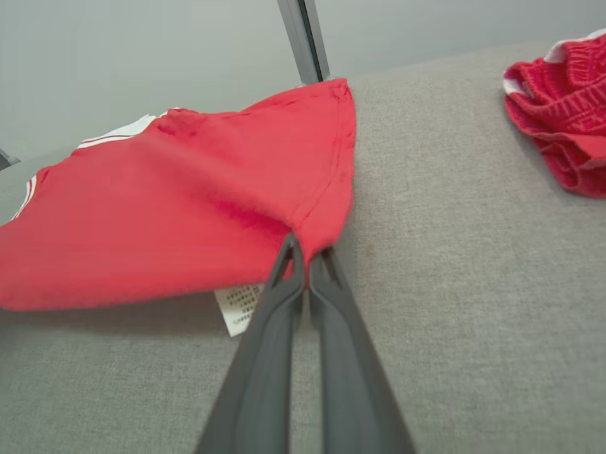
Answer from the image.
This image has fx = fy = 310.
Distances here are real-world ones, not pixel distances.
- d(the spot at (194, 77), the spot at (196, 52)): 5.8 cm.
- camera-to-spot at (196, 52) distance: 64.4 cm.
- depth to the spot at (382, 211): 20.8 cm.
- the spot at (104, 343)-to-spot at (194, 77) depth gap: 47.7 cm.
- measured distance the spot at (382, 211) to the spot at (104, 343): 20.8 cm.
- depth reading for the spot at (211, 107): 73.5 cm.
